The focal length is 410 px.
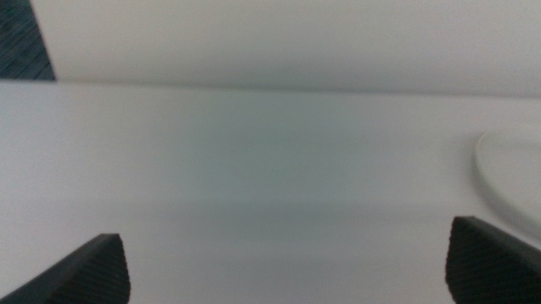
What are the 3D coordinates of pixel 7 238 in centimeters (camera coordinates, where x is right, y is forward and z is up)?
(-21.8, 34.2, -7.2)

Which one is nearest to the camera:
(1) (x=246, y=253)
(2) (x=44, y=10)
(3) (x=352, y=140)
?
(1) (x=246, y=253)

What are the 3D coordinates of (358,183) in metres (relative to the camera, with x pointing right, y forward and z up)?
(0.089, 0.414, -0.032)

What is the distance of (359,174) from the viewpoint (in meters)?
0.425

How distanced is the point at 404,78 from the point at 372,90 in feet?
0.165

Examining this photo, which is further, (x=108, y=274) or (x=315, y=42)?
(x=315, y=42)

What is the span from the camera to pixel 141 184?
401mm

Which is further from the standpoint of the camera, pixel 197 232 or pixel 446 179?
pixel 446 179

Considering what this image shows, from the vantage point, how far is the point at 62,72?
630 millimetres

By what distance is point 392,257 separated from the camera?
0.343 metres

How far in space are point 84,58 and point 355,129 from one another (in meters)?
0.413

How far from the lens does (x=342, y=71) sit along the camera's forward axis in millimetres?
626

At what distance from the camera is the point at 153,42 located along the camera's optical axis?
0.599m

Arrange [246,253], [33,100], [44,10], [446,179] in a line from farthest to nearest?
[44,10] → [33,100] → [446,179] → [246,253]

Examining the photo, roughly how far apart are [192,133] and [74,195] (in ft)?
0.470

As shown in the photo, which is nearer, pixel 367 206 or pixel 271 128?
pixel 367 206

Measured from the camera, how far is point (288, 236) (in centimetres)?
35.6

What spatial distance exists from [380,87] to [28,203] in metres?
0.496

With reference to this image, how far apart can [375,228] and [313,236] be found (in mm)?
58

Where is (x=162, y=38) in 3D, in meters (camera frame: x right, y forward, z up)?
(-0.155, 0.596, 0.164)

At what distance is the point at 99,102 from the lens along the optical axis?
521 millimetres

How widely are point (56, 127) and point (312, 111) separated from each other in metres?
0.303

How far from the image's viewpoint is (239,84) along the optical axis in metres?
0.641
